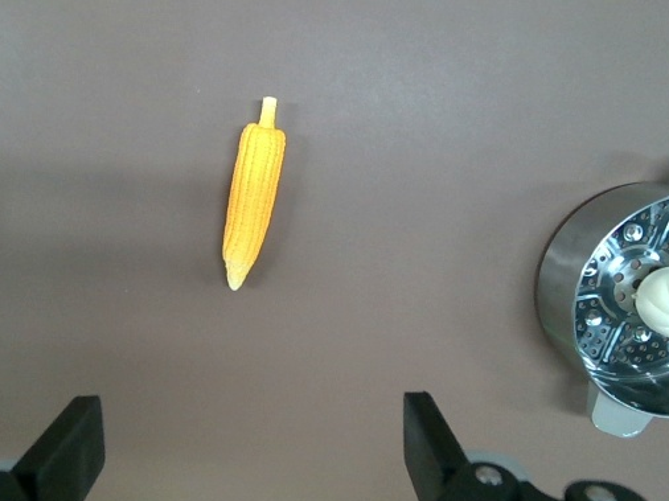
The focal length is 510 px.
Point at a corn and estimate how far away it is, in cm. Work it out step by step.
Pixel: (257, 168)
Opposite edges: (233, 290), (271, 98)
Size in the image = sqrt((271 - 233)**2 + (290 - 98)**2) = 196 px
Physical size ~ 20.8 cm
Distance = focal length * physical size / size in the image = 510 * 20.8 / 196 = 54.1 cm
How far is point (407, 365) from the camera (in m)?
0.604
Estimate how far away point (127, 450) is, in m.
0.624
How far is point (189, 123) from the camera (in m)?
0.559
